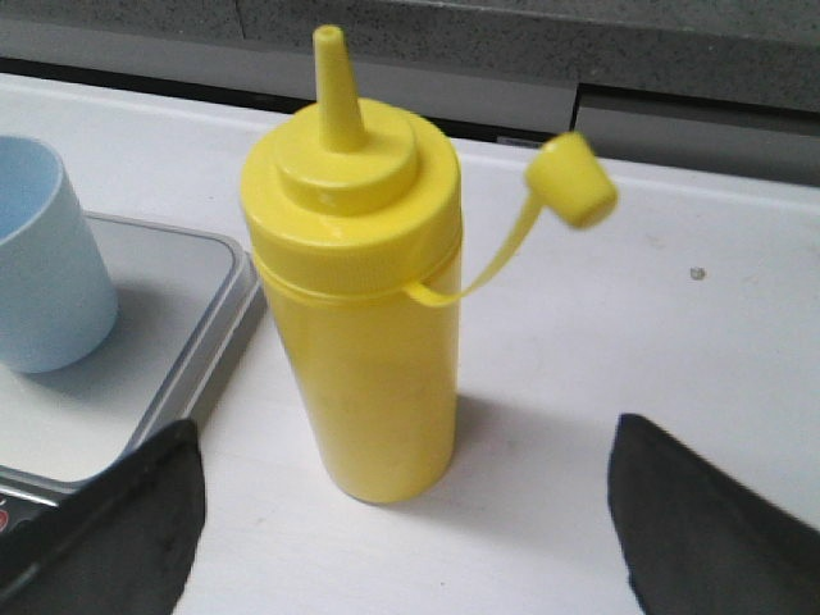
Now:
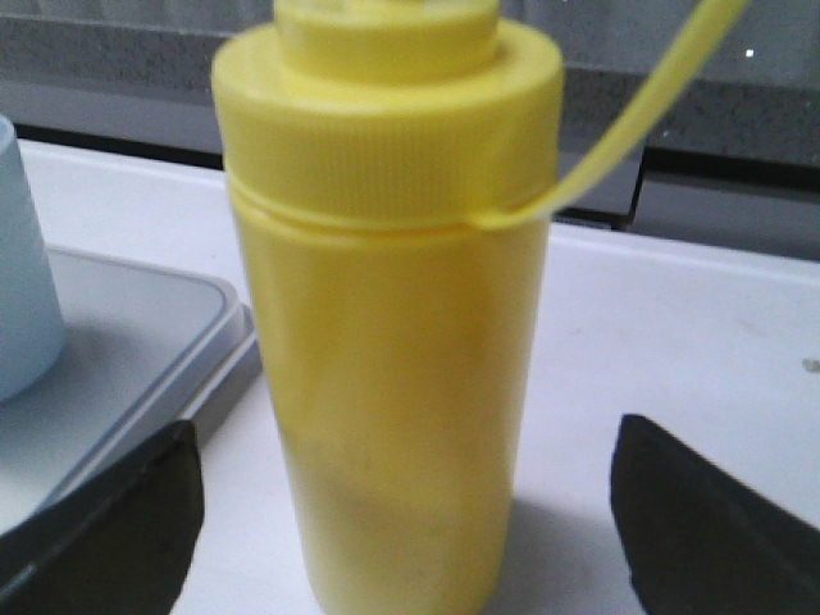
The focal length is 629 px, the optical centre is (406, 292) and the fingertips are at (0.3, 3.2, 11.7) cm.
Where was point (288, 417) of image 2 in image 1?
[302, 378]
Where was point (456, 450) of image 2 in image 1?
[411, 397]
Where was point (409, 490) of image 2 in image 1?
[383, 421]
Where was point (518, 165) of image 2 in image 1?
[436, 250]
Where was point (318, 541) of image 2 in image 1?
[326, 445]
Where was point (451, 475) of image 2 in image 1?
[409, 411]
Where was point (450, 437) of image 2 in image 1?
[406, 392]
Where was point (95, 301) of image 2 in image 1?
[133, 261]
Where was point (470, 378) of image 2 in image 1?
[416, 361]
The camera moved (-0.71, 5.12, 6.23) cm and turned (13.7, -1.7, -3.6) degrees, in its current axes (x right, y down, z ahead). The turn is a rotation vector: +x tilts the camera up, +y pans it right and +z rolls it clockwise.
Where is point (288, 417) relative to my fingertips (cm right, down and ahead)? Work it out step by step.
Same point in image 1: (302, 378)
Lens distortion: small
Without the rotation = (302, 378) rotated by (-13.7, 1.7, 3.6) degrees = (305, 532)
Parallax in y = 532 - 417 = 115 px
Pixels from centre = 532 - 292 = 240 px
Depth = (focal length × move down - pixels from centre × move ahead) / parallax = (629 × 5.12 - 240 × 6.23) / 115 = (3220.48 - 1495.2) / 115 = 1725.28 / 115 = 15.0 cm
Right of the camera = (x - centre x) × depth / focal length = (288 - 406) × 15.0 / 629 = -2.8 cm
Down from the camera = (y - centre y) × depth / focal length = (417 - 292) × 15.0 / 629 = 3.0 cm
Offset = (right, down, depth) - fingertips = (-2.8, 3.0, 15.0) - (0.3, 3.2, 11.7) = (-3.1, -0.2, 3.3) cm
Between the fingers? no
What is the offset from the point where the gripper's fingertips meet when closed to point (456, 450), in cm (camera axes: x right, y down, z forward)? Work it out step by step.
Same point in image 1: (411, 397)
Lens distortion: small
Without the rotation = (411, 397) rotated by (-13.7, 1.7, 3.6) degrees = (419, 562)
Parallax in y = 562 - 450 = 112 px
Pixels from centre = 562 - 292 = 270 px
Depth = (focal length × move down - pixels from centre × move ahead) / parallax = (629 × 5.12 - 270 × 6.23) / 112 = (3220.48 - 1682.1) / 112 = 1538.38 / 112 = 13.7 cm
Right of the camera = (x - centre x) × depth / focal length = (456 - 406) × 13.7 / 629 = 1.1 cm
Down from the camera = (y - centre y) × depth / focal length = (450 - 292) × 13.7 / 629 = 3.4 cm
Offset = (right, down, depth) - fingertips = (1.1, 3.4, 13.7) - (0.3, 3.2, 11.7) = (0.8, 0.2, 2.0) cm
Between the fingers? no
